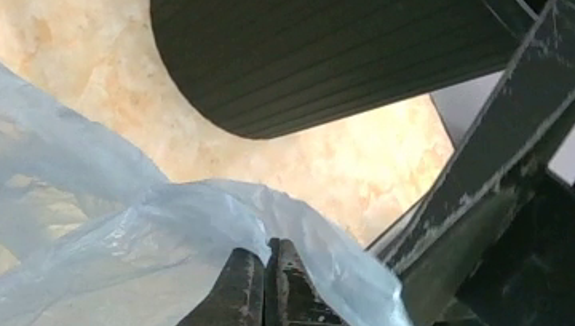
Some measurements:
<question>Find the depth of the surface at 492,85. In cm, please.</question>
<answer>Maybe 83.5 cm.</answer>
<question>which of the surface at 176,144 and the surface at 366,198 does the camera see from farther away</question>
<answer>The more distant is the surface at 366,198.</answer>
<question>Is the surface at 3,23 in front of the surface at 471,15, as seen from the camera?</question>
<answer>no</answer>
